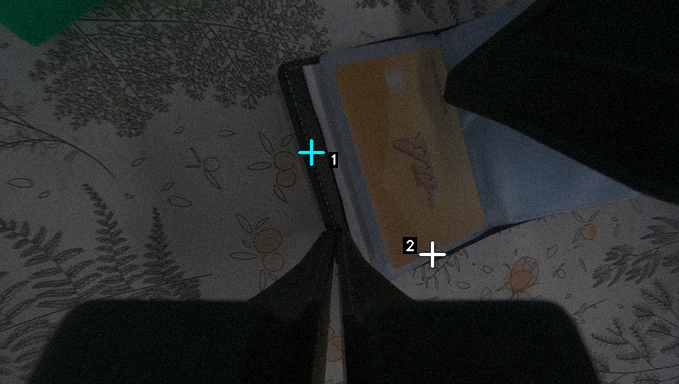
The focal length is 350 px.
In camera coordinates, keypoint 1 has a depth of 0.141 meters.
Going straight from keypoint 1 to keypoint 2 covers 0.068 meters.
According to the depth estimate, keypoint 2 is 0.150 meters from the camera.
